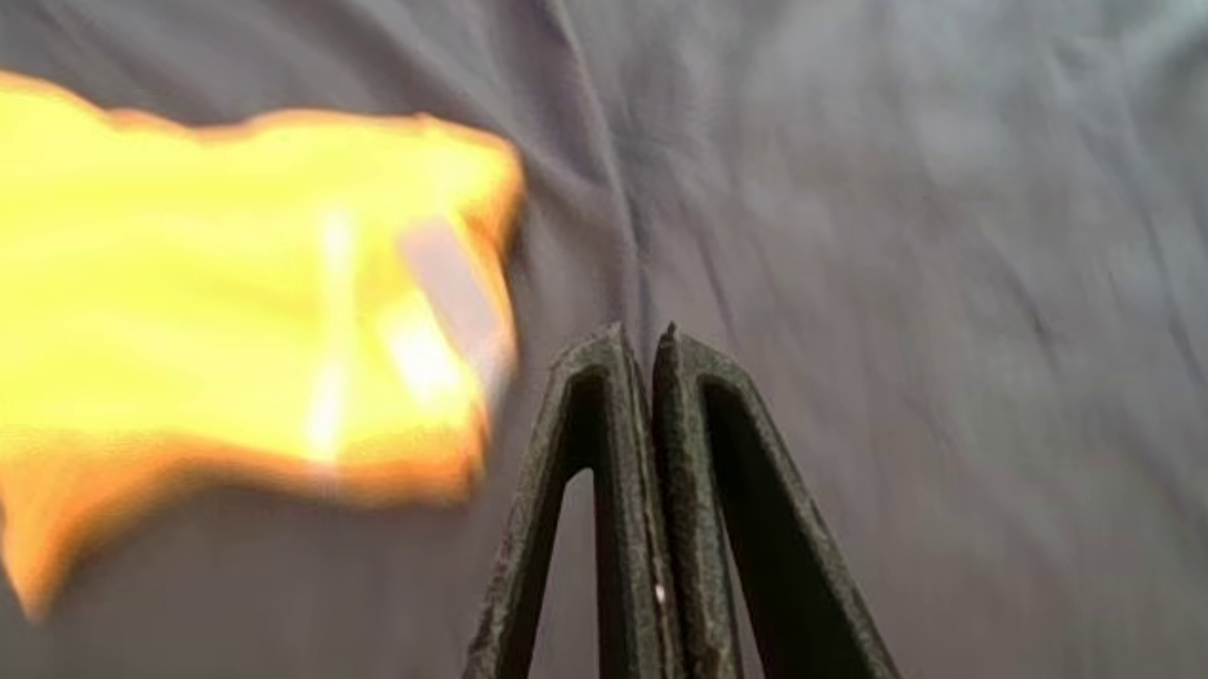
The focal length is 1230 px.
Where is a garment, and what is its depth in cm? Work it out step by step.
Position in the image: (73, 295)
Edges: (53, 600), (108, 111)
Span in the image = √((108 − 53)² + (600 − 111)²) = 492 px
Real span ≈ 19.9 cm
Distance = focal length × real span / span in the image = 1230 × 19.9 / 492 = 49.8 cm
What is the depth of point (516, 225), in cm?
49.7
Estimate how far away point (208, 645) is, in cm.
43.6
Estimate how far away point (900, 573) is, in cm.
41.4
